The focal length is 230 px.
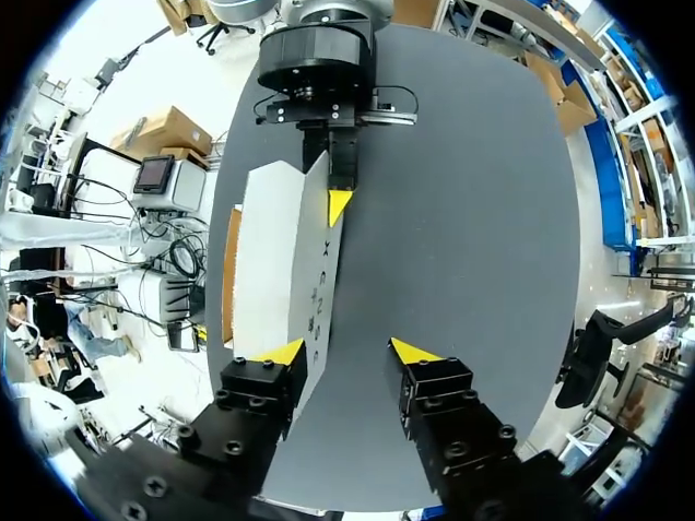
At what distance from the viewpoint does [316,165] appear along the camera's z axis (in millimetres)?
151

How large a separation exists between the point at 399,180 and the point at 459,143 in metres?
0.129

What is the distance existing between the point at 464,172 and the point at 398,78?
0.208 metres

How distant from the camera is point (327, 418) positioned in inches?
12.08

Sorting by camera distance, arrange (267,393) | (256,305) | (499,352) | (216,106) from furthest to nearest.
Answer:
1. (216,106)
2. (499,352)
3. (256,305)
4. (267,393)

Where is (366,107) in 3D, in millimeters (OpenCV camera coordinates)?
(15, -122, 154)

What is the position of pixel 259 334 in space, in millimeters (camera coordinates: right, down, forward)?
(-48, 41, 115)

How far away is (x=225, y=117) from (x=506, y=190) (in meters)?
1.526

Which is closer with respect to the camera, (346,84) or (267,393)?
(267,393)

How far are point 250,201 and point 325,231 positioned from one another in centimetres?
10.0

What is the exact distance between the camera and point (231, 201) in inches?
12.34

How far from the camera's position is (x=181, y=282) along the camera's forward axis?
0.928m

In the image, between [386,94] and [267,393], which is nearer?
[267,393]

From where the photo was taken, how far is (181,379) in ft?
3.595

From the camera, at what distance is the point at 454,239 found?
0.302 meters

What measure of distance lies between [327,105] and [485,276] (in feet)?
1.002

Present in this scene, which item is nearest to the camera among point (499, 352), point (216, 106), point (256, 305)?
point (256, 305)

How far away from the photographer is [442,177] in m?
0.303

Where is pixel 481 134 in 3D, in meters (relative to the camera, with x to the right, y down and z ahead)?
(0.227, -0.215, 0.301)

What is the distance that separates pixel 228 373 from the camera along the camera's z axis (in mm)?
72

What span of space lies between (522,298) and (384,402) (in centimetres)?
28.2

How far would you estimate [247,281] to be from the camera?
0.111m

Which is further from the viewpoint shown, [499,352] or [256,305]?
[499,352]
